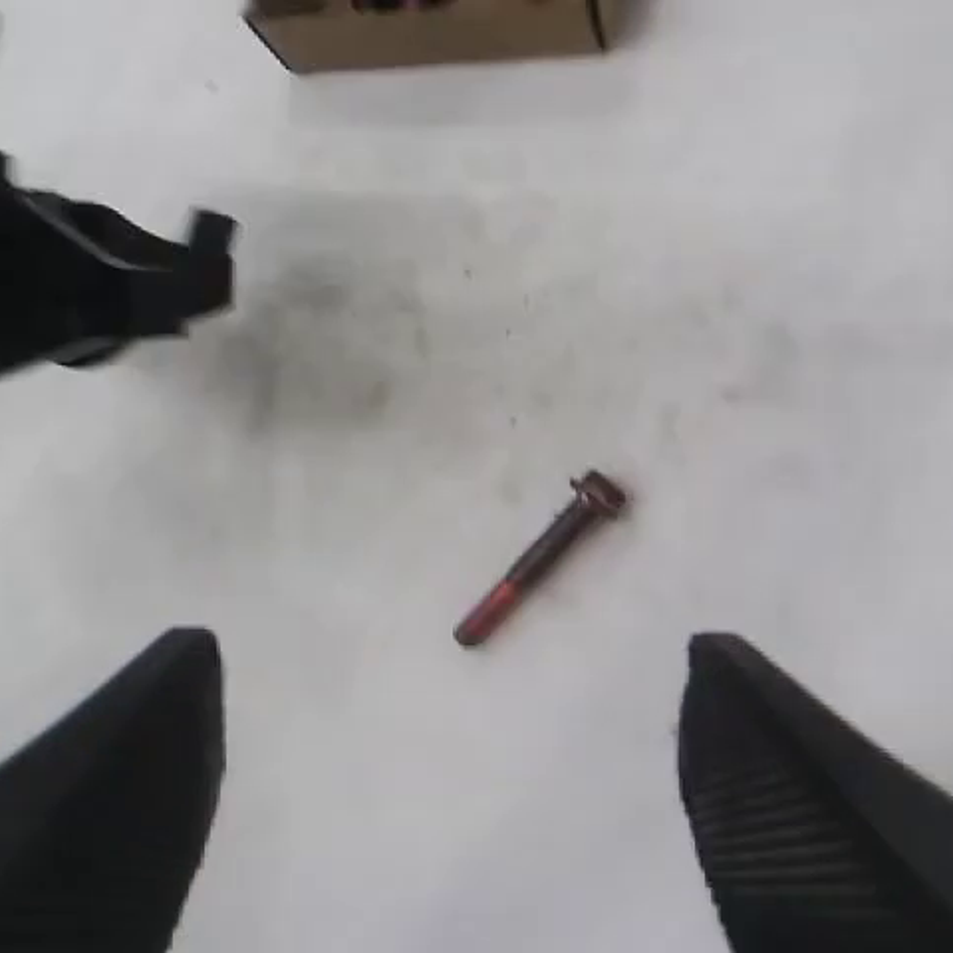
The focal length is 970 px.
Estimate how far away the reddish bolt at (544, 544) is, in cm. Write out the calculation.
Actual span ≈ 7.4 cm
Endpoints: (453, 629), (614, 481)
Span in pixels = sqrt((614 - 453)^2 + (629 - 481)^2) = 219 px
Distance from the camera = focal length * actual span / span in pixels = 970 * 7.4 / 219 = 32.8 cm
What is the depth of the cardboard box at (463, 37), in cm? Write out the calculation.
Actual span ≈ 15.9 cm
Endpoints: (257, 37), (624, 37)
Span in pixels = 624 - 257 = 367 px
Distance from the camera = focal length * actual span / span in pixels = 970 * 15.9 / 367 = 42.0 cm
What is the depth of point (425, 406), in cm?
37.0
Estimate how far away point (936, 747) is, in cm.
27.3
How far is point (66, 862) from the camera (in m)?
0.07
